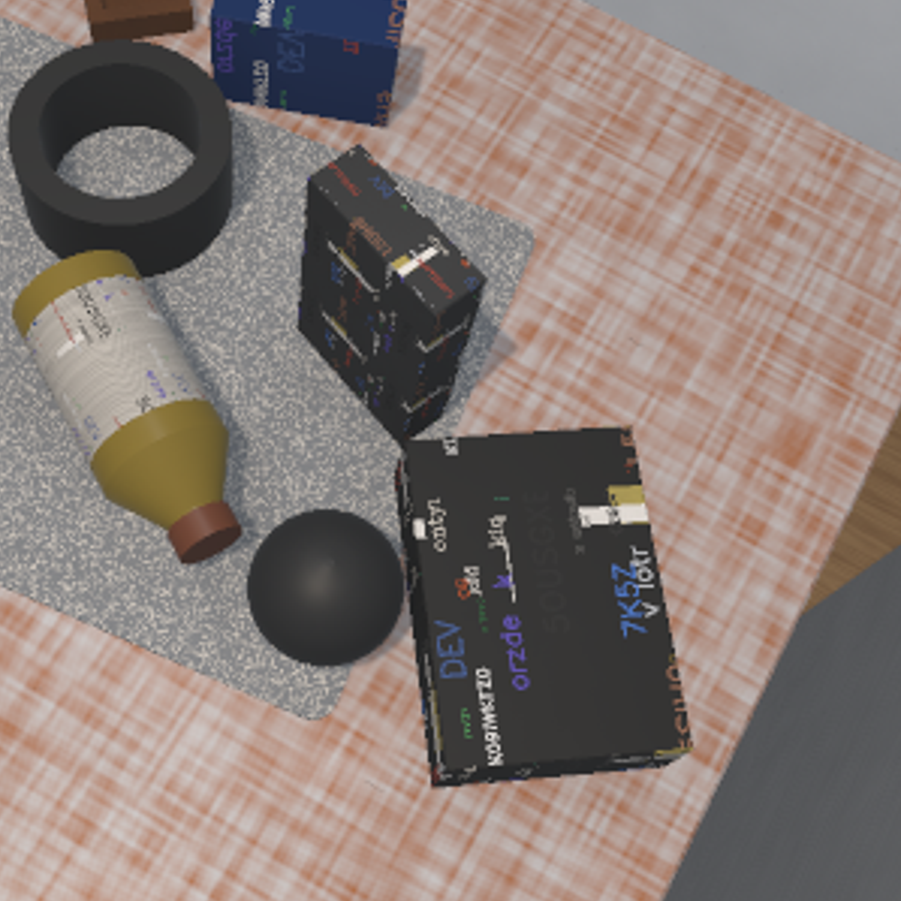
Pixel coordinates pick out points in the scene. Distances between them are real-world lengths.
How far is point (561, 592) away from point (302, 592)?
11.1cm

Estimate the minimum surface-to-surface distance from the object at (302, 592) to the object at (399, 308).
5.5cm

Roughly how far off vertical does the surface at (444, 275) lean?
90°

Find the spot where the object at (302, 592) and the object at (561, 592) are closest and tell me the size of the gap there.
0.6cm

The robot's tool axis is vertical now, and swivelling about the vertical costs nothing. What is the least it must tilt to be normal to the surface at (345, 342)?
90°

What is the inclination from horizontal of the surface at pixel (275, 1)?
0°

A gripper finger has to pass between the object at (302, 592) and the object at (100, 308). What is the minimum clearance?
1.1cm

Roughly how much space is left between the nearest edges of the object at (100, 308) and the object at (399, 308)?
6.0cm

